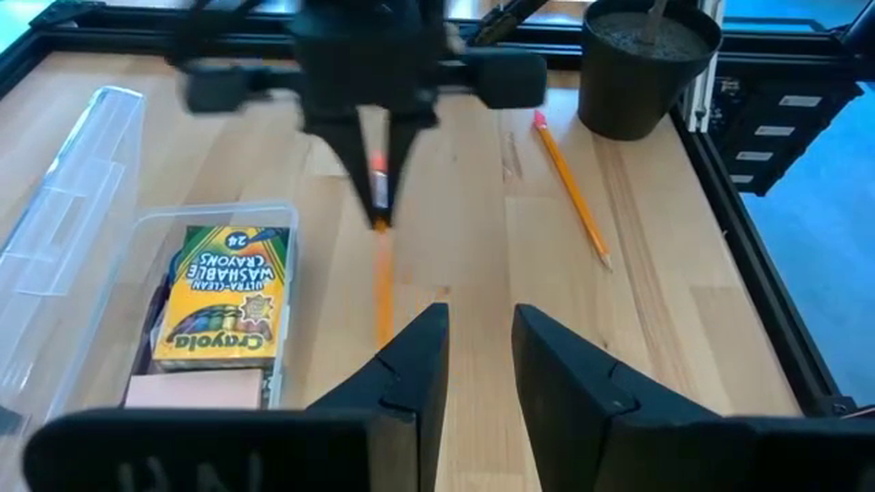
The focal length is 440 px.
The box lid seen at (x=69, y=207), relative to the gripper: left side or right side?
Left, I think.
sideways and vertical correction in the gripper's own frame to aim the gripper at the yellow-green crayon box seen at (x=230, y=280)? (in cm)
To center the yellow-green crayon box seen at (x=230, y=280) on the tool axis, the gripper moves 14.9 cm to the left and 6.2 cm down.
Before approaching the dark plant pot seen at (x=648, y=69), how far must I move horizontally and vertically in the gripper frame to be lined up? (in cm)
The in-plane displacement from the gripper axis to the dark plant pot seen at (x=648, y=69) amounts to 16.2 cm to the right and 7.3 cm up.
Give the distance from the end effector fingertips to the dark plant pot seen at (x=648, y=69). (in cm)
Around 35.0 cm to the dark plant pot seen at (x=648, y=69).
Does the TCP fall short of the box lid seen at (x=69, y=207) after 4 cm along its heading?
Yes.
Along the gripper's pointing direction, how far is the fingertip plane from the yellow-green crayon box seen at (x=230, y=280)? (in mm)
168 mm or so.
